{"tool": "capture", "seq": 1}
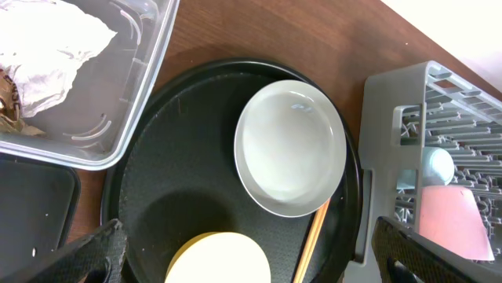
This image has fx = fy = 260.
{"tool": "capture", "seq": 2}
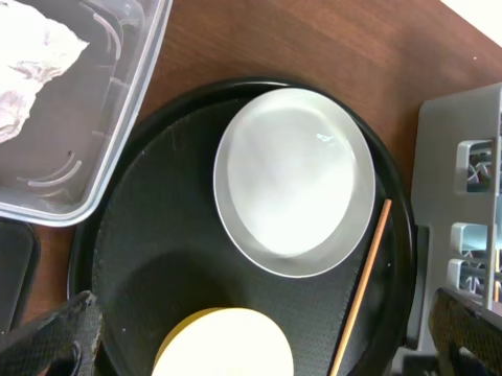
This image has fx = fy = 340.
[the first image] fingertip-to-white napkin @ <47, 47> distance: 0.247 m
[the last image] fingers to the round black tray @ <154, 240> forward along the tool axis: 0.170 m
